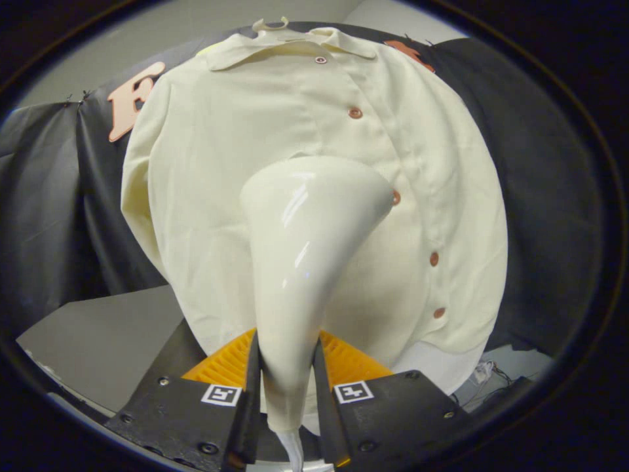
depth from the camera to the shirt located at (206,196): 6.5 inches
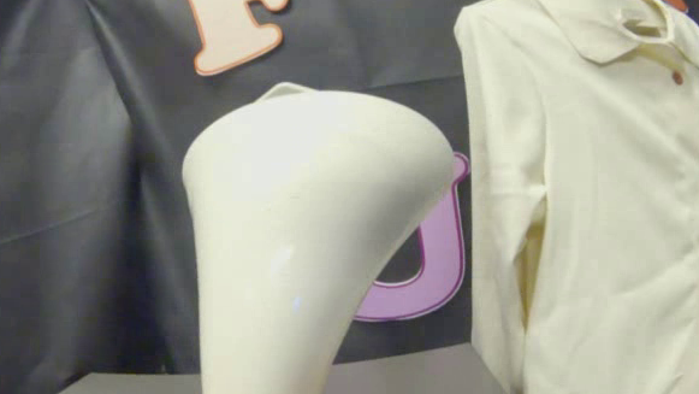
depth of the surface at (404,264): 27.2 inches
